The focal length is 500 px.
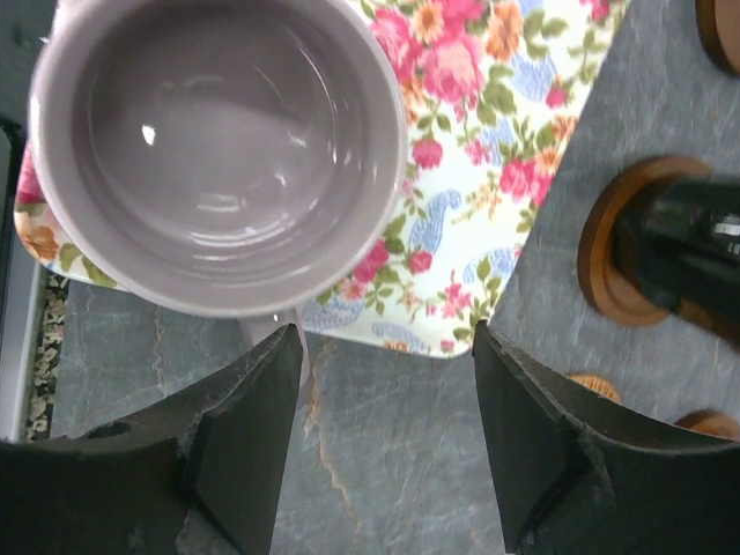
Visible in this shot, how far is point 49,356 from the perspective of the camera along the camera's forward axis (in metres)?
0.212

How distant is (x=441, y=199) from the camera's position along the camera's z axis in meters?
0.247

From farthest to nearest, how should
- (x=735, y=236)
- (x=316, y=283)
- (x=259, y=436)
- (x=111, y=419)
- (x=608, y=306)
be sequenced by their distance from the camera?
(x=608, y=306) → (x=111, y=419) → (x=735, y=236) → (x=316, y=283) → (x=259, y=436)

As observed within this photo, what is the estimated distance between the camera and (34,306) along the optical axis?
0.673 ft

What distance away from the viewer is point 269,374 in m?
0.110

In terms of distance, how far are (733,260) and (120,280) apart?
0.750 ft

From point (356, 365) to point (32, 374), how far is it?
0.143 meters

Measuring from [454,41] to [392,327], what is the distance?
0.455 ft

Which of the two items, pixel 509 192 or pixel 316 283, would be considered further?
pixel 509 192

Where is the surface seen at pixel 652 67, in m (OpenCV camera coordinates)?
(0.158, -0.117, 0.270)

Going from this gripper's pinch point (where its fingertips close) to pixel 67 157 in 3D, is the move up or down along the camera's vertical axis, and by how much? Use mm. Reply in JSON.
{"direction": "up", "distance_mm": 45}

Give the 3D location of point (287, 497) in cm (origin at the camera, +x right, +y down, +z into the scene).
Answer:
(-4.5, 12.2, 27.8)

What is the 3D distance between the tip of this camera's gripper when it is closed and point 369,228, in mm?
32

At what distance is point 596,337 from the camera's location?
32.2cm

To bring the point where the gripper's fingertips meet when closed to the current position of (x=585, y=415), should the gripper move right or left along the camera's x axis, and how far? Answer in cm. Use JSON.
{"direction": "right", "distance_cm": 2.9}

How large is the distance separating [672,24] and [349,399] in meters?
0.270

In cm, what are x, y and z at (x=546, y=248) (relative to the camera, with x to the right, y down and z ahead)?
(10.2, -1.7, 28.4)

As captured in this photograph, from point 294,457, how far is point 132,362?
99 millimetres

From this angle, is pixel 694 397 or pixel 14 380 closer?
pixel 14 380

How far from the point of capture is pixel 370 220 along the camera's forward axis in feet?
0.481

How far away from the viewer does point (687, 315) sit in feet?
0.781

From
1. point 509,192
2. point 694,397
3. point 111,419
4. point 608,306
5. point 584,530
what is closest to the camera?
point 584,530

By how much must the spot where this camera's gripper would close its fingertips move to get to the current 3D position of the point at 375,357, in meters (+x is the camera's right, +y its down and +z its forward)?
(-0.002, 0.026, 0.118)

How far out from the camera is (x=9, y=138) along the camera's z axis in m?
0.180

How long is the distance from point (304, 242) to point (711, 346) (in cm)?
35.9

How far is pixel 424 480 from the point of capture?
310mm

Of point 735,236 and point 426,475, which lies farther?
point 426,475
